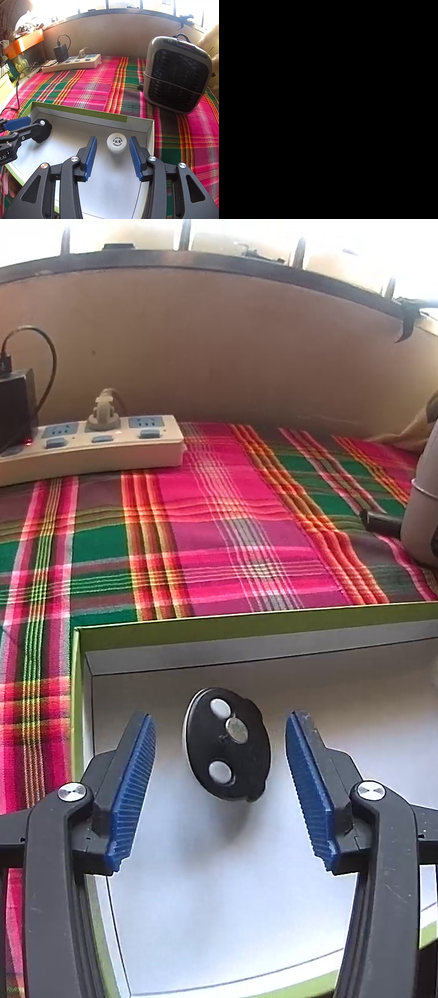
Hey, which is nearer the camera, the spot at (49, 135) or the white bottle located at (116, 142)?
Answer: The white bottle located at (116, 142).
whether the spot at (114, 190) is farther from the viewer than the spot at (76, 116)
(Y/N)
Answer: N.
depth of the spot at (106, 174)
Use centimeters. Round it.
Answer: ~12 cm.
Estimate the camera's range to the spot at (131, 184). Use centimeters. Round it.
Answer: ~11 cm.
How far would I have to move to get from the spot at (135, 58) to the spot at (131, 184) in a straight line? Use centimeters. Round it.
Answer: ~40 cm.
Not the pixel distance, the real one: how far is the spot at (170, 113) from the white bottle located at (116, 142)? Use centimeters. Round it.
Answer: ~13 cm.
